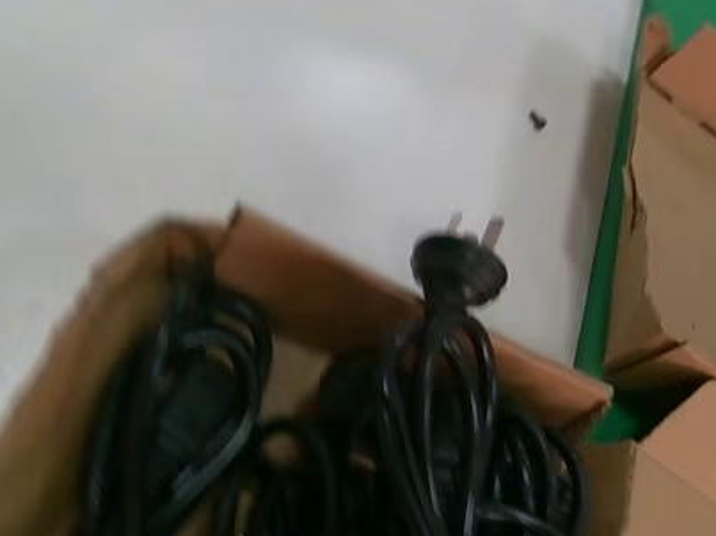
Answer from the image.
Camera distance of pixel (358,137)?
14.3 in
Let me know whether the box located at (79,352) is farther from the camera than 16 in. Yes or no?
no
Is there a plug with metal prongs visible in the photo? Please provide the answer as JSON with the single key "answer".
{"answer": "yes"}
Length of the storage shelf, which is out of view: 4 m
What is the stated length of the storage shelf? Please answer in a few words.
4 m
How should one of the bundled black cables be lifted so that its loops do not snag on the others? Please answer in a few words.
Grip the whole bundle and lift slowly.
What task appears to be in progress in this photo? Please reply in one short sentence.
Bundled power cables appear to be being packed into or taken out of a cardboard box.
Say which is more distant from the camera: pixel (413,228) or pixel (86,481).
pixel (413,228)
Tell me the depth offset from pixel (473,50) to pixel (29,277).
-5.9 in
